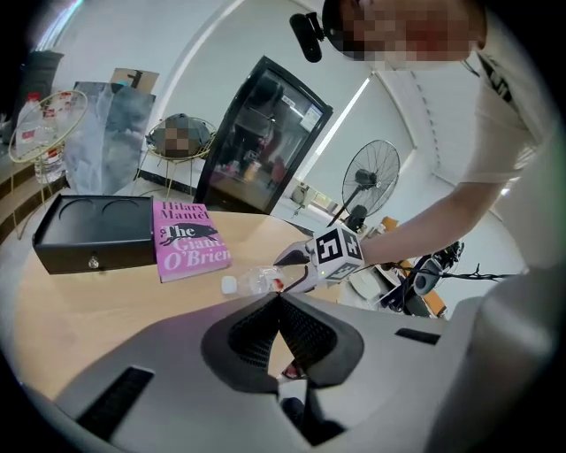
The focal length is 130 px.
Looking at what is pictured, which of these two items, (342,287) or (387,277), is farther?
(342,287)

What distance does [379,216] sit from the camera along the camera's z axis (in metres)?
2.339

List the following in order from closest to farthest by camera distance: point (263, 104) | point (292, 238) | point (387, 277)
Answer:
1. point (263, 104)
2. point (292, 238)
3. point (387, 277)

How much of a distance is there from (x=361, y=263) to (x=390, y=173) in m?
1.436

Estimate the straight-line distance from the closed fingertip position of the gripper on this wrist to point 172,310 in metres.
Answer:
0.224

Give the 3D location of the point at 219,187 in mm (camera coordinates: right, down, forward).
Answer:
(-271, -183, 556)

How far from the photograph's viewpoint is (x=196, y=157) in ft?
2.420

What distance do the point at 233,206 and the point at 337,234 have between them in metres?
0.562

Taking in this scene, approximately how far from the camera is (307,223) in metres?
1.869

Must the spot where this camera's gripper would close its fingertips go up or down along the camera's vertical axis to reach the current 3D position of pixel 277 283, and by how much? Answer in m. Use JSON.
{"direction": "down", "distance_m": 0.062}

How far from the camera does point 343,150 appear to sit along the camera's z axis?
5.148 ft

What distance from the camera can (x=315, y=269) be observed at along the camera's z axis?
25.6cm

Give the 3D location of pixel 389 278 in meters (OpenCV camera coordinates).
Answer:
(1.127, 0.520, 1.116)

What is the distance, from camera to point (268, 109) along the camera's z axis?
0.414 meters

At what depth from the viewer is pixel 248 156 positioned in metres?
0.516

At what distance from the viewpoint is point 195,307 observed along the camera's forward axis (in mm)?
203

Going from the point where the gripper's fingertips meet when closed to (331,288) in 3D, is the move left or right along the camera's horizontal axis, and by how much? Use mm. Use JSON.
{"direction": "right", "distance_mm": 184}

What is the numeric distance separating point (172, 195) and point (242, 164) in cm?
102.0

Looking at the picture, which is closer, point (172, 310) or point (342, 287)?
point (172, 310)

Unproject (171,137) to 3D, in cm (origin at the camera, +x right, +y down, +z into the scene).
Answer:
(-73.5, -61.0, 64.8)

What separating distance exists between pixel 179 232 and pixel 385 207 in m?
3.050

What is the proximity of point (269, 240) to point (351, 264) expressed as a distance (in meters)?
0.361

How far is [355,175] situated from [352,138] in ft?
2.761

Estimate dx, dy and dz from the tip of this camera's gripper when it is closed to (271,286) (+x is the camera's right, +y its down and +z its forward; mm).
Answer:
(-27, 63, 145)

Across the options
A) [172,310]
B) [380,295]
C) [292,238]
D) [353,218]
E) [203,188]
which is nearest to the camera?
[172,310]

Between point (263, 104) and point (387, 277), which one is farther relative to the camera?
point (387, 277)

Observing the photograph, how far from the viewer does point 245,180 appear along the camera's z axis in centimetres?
58.2
